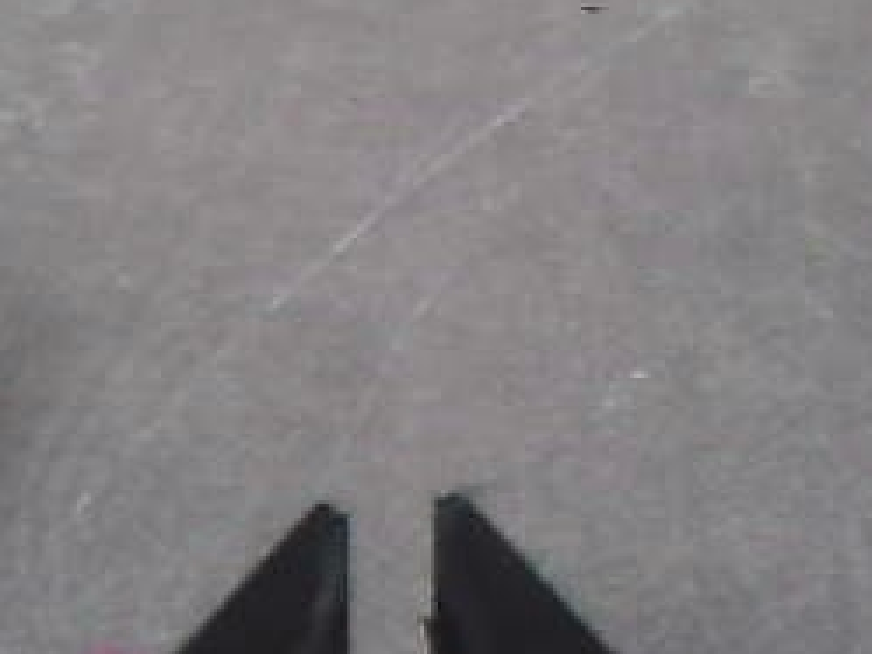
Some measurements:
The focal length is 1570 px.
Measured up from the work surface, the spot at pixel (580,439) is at 0.0 centimetres.
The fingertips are 11.5 centimetres off the work surface.
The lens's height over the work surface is 20.8 centimetres.
